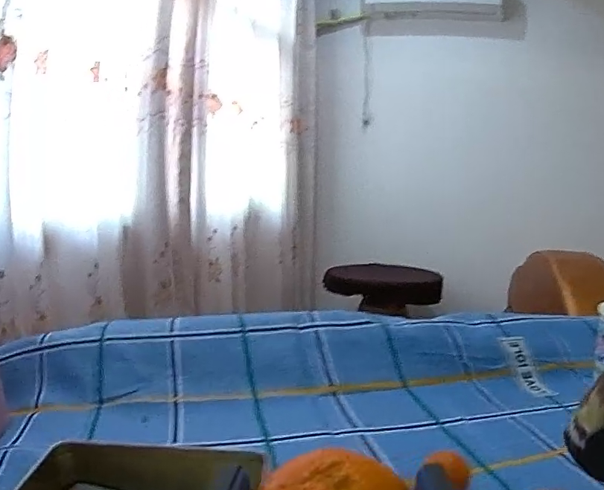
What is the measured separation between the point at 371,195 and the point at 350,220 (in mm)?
194

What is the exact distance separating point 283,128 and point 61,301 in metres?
1.531

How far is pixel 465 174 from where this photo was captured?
98.16 inches

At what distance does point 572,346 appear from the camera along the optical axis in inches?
19.76

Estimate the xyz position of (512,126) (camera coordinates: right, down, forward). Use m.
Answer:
(1.170, -0.745, 2.371)

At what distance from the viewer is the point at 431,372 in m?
0.461

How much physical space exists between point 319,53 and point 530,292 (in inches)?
75.98

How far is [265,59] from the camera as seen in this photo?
7.091 feet

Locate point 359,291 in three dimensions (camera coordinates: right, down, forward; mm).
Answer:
(272, 222, 2155)

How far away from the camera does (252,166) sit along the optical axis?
2.170m

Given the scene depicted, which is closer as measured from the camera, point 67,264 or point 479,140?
point 67,264

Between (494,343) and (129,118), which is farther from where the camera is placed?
(129,118)

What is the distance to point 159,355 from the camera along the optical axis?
17.54 inches

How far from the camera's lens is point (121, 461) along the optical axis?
9.99 inches

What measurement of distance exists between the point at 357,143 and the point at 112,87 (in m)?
1.683

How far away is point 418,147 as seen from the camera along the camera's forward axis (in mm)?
2580

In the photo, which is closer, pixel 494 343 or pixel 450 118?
pixel 494 343

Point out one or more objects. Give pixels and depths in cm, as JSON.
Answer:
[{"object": "blue checked cloth", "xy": [271, 388], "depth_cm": 43.2}]
